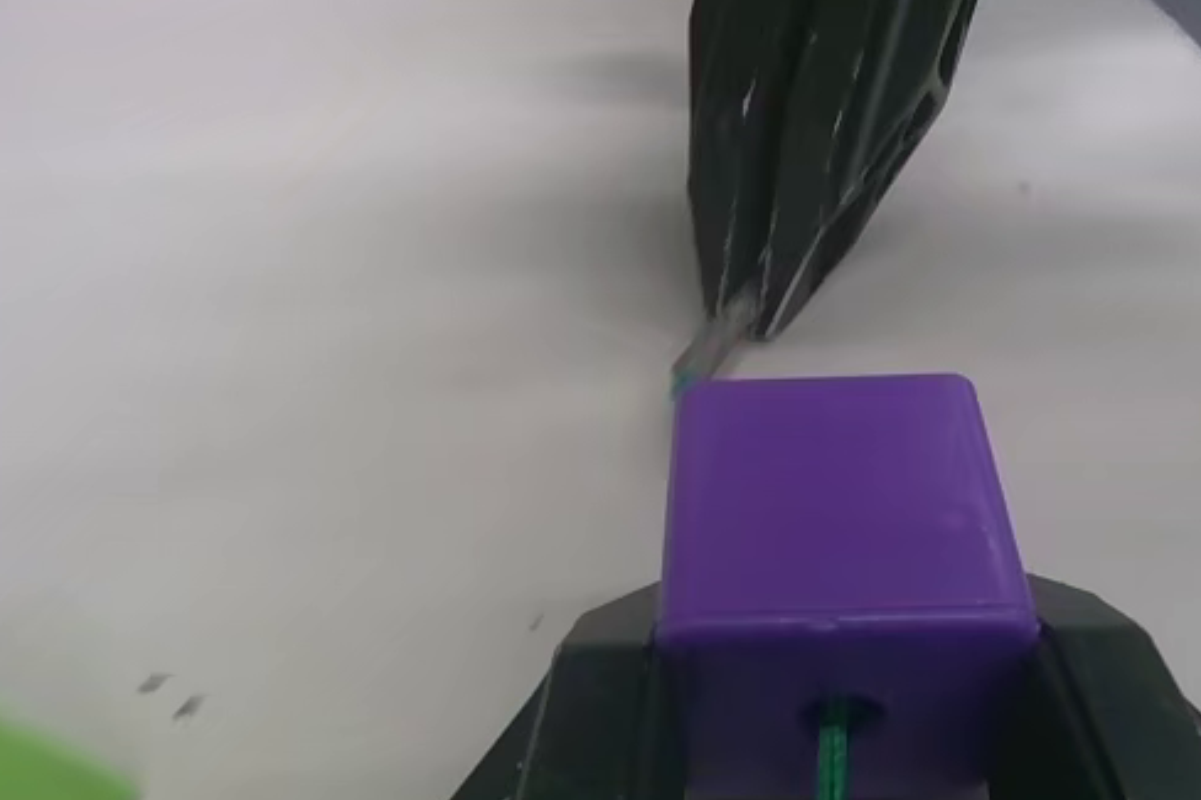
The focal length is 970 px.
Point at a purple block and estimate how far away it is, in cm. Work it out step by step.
Pixel: (845, 532)
Edges: (662, 600), (1031, 590)
Size in pixels = sqrt((1031 - 662)^2 + (600 - 590)^2) = 369 px
Physical size: about 2.9 cm
Distance = focal length * physical size / size in pixels = 970 * 2.9 / 369 = 7.6 cm
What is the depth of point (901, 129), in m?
0.128
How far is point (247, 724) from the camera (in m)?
0.104
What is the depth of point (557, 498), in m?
0.122
